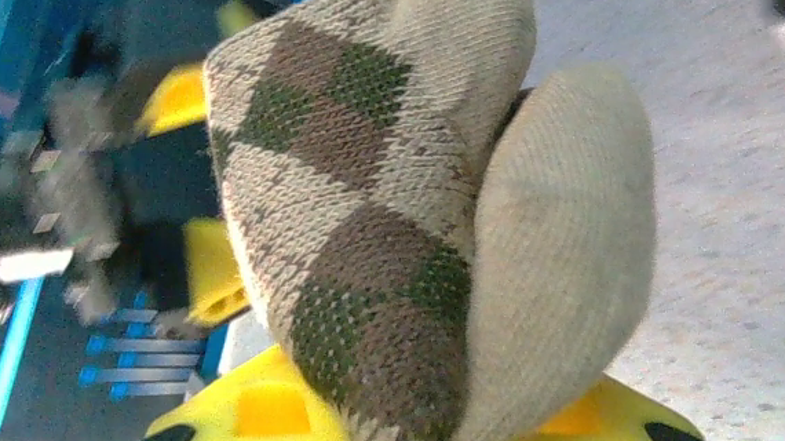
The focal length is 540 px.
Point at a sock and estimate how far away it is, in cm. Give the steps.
Position in the image: (566, 221)
Endpoints: (542, 424), (586, 67)
Size in pixels = sqrt((586 - 542)**2 + (424 - 67)**2) = 360 px
Real size ~ 4.5 cm
Distance from the camera = focal length * real size / size in pixels = 540 * 4.5 / 360 = 6.8 cm
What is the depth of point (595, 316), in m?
0.060
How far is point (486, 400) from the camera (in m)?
0.061
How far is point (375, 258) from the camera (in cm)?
7.0
